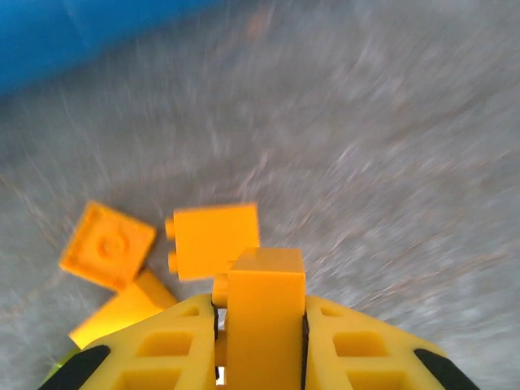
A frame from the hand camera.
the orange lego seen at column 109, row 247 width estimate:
3.2 centimeters
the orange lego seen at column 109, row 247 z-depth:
14.4 centimeters
